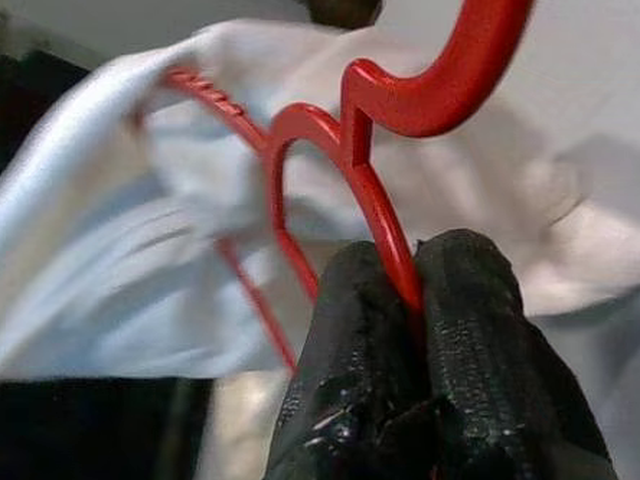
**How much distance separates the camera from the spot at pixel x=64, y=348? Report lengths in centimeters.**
The depth of the spot at pixel x=64, y=348 is 28.3 cm.

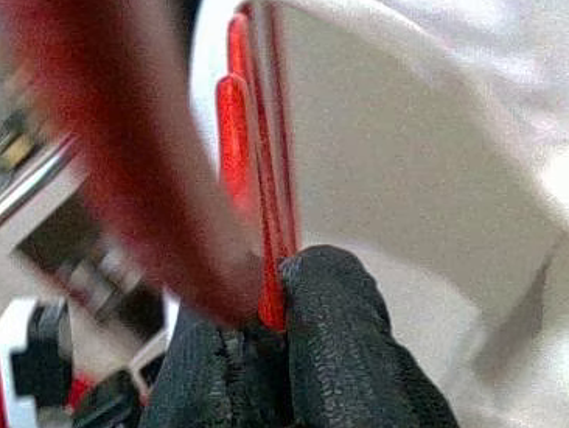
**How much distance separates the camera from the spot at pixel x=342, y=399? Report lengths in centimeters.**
The depth of the spot at pixel x=342, y=399 is 6.2 cm.

